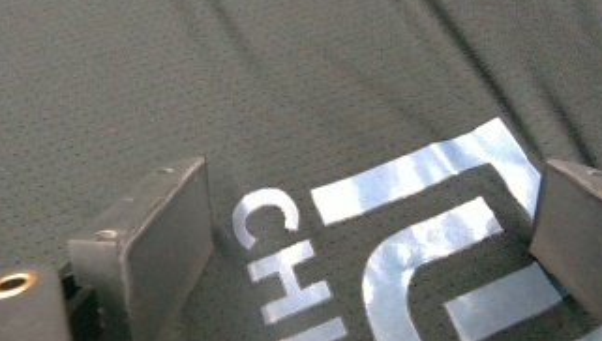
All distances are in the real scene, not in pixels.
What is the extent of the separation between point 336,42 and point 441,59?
0.03m

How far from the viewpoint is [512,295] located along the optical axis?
90mm

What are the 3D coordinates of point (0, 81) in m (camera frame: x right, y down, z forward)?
(-0.090, -0.027, 0.129)

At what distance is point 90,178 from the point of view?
11.2 cm

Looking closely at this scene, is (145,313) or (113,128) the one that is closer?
(145,313)

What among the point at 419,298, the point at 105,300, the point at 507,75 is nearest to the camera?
the point at 105,300

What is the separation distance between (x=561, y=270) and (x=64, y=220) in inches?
4.50

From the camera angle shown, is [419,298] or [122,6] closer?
[419,298]

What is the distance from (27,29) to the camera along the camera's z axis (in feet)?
0.46

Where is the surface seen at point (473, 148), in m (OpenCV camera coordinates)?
(0.047, -0.006, 0.108)

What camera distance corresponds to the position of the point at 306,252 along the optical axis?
99 millimetres

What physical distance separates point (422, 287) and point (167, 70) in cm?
9.6

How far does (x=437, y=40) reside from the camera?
126mm

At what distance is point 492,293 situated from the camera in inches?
3.58

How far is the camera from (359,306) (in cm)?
9.2

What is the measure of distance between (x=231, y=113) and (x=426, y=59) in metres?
0.06

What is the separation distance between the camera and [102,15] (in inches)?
5.51

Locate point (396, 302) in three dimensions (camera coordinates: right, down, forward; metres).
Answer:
(0.022, 0.030, 0.092)

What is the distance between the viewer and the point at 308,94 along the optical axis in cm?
12.0

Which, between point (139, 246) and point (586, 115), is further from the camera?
point (586, 115)

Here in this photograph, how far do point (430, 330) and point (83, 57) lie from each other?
0.418 ft

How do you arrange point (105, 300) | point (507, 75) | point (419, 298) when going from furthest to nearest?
point (507, 75), point (419, 298), point (105, 300)

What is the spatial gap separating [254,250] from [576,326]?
7.5 centimetres
